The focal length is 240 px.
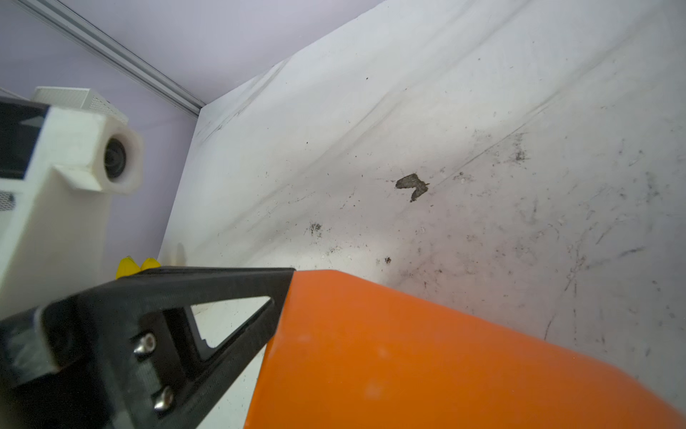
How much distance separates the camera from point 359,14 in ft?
1.211

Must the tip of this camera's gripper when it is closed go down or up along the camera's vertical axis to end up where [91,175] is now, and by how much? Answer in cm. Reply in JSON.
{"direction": "up", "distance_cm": 6.3}

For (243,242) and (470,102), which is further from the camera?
(243,242)

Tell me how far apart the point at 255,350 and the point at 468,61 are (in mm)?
295

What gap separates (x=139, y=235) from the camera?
50.1 centimetres

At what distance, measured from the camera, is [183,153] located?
585 mm

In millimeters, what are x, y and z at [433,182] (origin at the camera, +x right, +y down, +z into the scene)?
(91, -22, 229)

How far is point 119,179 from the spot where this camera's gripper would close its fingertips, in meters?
0.124

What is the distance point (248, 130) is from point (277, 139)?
3.71 inches

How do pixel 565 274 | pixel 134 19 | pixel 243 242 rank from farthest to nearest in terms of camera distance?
pixel 134 19
pixel 243 242
pixel 565 274

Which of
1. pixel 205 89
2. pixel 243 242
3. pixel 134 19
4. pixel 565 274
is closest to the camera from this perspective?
pixel 565 274

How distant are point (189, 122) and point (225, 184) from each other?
29.3 cm

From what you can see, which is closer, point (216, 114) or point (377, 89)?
point (377, 89)

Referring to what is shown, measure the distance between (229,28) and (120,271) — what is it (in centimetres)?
43.5

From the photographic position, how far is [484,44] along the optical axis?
242 mm

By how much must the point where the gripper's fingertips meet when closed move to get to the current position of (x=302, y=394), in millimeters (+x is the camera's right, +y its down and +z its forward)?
(-13, 18, 0)

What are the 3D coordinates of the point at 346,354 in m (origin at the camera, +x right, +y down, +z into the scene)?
(0.003, 0.047, 0.082)

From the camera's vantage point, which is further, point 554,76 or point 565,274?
point 554,76

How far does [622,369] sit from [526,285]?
0.056 meters

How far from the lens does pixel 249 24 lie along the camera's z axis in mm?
420

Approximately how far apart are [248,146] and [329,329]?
39.1 cm

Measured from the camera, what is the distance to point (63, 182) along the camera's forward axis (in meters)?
0.095

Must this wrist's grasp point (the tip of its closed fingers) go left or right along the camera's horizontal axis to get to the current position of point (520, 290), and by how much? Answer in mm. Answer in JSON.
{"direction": "right", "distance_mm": 131}

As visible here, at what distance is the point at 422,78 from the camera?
0.885 ft

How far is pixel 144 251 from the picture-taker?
0.505m

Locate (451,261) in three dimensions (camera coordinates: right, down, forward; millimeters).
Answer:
(94, 42, 202)

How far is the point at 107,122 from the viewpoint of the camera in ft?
0.343
